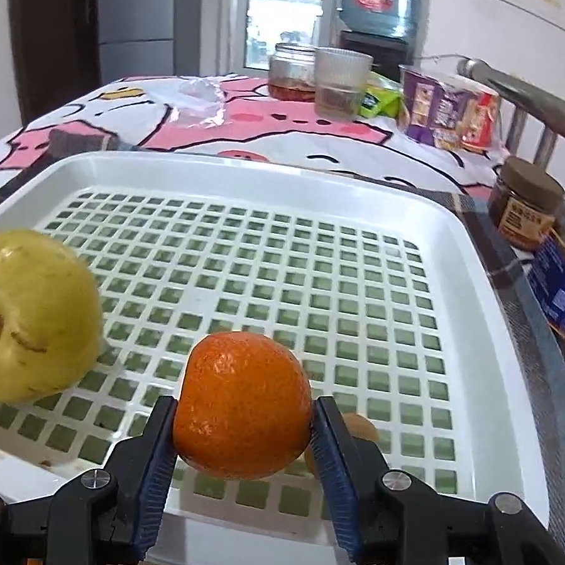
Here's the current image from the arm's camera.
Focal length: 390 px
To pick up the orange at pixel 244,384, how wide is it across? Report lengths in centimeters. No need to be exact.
4cm

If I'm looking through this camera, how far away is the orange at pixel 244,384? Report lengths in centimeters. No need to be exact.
10cm

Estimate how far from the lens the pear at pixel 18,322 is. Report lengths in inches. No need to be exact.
4in

